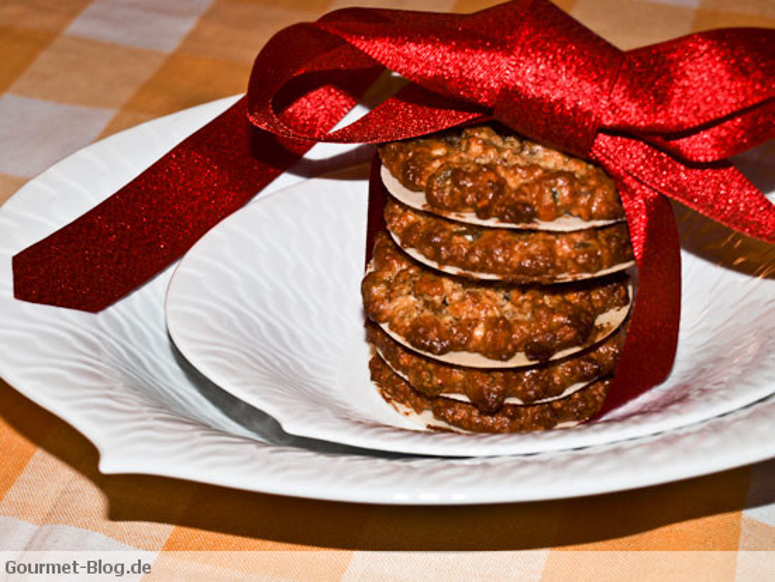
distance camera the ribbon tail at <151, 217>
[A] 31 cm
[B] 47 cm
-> [B]
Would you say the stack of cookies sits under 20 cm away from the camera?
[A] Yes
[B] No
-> [B]
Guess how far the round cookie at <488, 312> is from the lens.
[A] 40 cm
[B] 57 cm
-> [A]
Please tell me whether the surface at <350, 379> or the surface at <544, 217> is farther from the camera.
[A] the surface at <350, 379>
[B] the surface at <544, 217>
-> [A]
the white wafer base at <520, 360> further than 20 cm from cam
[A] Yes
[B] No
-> [A]
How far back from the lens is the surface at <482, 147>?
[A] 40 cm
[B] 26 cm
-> [A]
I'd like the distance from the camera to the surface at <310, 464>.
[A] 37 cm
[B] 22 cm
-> [A]
